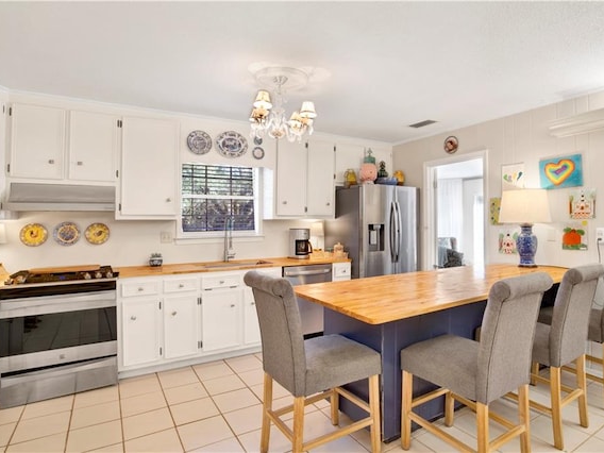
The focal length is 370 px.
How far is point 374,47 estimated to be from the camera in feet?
7.36

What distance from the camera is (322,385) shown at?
5.80 feet

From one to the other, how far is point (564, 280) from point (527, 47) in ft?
4.72

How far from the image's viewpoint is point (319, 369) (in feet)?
5.80

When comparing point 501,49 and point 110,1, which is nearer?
point 110,1

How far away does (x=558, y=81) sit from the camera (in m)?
2.77

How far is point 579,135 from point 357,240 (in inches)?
89.6

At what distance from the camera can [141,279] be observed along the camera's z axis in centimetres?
317

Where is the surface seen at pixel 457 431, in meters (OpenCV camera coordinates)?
(0.96, 1.26, 2.22)

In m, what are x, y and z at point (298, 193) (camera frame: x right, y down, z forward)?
(-0.04, -0.39, 4.23)

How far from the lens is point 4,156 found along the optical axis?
2986 millimetres

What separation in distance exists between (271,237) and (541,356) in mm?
2924

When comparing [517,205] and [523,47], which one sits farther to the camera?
[517,205]

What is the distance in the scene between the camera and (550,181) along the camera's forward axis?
10.6ft

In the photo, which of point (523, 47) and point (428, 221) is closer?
point (523, 47)

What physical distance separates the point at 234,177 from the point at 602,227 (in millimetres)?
3531

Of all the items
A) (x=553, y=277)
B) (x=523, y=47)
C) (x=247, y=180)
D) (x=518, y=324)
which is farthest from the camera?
(x=247, y=180)

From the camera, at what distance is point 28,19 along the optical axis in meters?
2.02

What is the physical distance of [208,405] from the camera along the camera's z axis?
2.65 metres

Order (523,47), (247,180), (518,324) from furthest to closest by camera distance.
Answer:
(247,180) > (523,47) > (518,324)

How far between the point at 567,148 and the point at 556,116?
313 millimetres

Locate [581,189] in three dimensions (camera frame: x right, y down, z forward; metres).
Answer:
(2.38, -0.31, 3.03)

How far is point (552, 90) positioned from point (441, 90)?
923 mm
